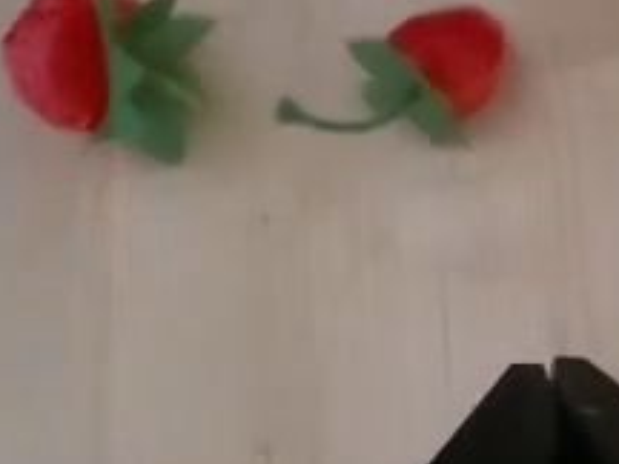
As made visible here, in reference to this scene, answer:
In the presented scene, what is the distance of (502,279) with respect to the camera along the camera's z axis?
170 millimetres

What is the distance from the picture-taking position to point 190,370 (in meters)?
0.191

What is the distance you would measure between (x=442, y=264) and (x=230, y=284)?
0.044 metres

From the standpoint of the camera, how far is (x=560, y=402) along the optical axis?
9.0cm

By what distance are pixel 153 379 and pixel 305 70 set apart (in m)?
0.071

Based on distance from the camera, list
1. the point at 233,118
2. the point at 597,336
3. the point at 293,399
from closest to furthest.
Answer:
the point at 597,336, the point at 293,399, the point at 233,118

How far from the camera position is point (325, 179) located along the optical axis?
0.189m

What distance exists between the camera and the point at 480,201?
17.5 centimetres

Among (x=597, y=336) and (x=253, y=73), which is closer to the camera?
(x=597, y=336)

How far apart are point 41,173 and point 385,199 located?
82 millimetres

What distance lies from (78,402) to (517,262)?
9.5cm

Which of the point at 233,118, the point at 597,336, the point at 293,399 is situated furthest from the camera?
the point at 233,118

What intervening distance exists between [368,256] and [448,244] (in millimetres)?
16

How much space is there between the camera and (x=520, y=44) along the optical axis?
0.588ft

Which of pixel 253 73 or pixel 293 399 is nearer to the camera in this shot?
pixel 293 399

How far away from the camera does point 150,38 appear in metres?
0.196

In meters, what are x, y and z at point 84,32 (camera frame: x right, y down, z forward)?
(-0.043, -0.039, 0.191)

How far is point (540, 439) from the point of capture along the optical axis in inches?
3.21

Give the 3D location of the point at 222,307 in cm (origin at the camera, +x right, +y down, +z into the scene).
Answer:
(-1.7, 1.5, 19.1)

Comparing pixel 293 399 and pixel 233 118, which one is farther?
pixel 233 118

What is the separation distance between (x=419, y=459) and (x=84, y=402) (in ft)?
0.239

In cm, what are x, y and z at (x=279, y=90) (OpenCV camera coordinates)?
(-0.6, -3.0, 19.8)

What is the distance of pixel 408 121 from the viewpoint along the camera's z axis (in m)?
0.184
